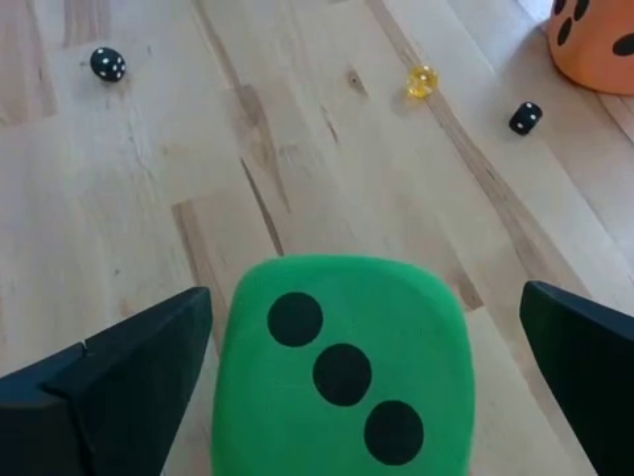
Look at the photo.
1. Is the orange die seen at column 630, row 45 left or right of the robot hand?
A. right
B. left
A.
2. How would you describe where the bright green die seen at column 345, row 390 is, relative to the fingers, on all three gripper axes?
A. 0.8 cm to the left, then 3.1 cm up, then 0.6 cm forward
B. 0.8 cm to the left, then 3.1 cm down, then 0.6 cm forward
B.
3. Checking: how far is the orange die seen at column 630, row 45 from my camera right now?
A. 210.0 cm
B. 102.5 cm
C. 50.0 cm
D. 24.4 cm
D.
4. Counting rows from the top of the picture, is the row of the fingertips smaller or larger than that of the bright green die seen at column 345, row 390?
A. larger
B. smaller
B.
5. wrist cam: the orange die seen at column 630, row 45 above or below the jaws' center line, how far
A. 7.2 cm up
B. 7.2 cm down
A.
